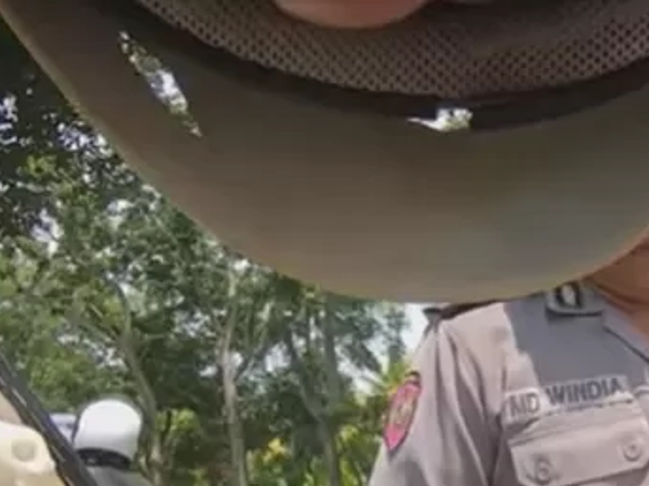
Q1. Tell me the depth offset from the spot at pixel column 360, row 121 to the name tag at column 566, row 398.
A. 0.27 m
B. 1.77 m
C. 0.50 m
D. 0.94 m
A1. D

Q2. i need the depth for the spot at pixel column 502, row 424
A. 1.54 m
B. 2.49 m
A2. B

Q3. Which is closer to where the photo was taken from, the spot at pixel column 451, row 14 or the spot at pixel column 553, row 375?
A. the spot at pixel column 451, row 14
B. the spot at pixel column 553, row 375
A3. A

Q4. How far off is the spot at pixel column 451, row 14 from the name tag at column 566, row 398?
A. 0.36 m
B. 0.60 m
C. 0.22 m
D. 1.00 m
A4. D

